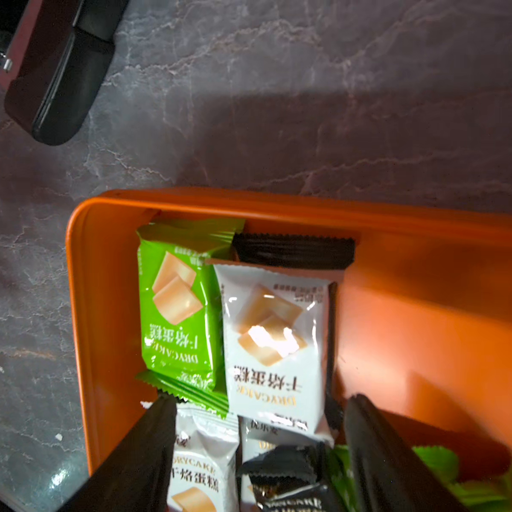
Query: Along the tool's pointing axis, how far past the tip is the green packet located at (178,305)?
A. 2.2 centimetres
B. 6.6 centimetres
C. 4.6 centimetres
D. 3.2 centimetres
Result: C.
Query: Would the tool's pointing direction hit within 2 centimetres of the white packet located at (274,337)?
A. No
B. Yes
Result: B.
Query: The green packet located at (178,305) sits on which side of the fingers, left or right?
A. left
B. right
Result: A.
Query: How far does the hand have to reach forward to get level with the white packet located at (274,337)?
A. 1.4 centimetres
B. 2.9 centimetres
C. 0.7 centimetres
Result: B.
